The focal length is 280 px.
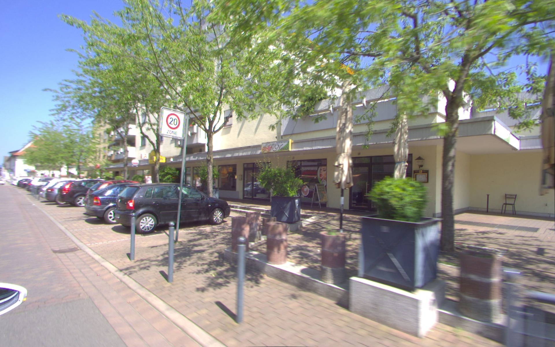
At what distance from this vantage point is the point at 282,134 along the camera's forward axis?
16.7 meters

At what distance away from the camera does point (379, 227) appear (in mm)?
8476

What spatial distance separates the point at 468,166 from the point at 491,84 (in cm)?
1291

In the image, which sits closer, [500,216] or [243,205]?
[500,216]

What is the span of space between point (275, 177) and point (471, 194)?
11.4m

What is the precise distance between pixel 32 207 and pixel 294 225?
53.4 ft

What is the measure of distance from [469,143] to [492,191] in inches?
195

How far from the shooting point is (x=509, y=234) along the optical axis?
7668mm

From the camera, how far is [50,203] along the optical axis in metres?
17.0

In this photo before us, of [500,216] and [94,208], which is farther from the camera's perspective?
[500,216]

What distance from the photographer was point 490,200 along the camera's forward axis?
13321mm

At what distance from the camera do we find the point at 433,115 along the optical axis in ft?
35.7

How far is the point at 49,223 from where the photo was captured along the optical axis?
33.3 feet

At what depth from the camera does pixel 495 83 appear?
2893 mm

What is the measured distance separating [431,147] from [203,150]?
1642 cm

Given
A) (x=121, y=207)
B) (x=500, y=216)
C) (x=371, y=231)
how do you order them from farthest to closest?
(x=500, y=216)
(x=121, y=207)
(x=371, y=231)

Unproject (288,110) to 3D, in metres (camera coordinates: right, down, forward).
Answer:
(0.22, -1.44, 6.21)

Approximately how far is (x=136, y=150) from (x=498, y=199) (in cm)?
3695

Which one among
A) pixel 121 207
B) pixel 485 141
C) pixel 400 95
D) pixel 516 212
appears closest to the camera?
pixel 400 95

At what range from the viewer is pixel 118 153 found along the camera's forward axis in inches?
1570

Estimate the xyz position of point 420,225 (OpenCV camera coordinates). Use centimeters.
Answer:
(171, 54, 341)

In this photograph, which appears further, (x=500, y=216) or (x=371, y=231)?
(x=500, y=216)

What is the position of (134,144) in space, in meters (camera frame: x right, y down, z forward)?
(-21.15, -4.88, 41.86)
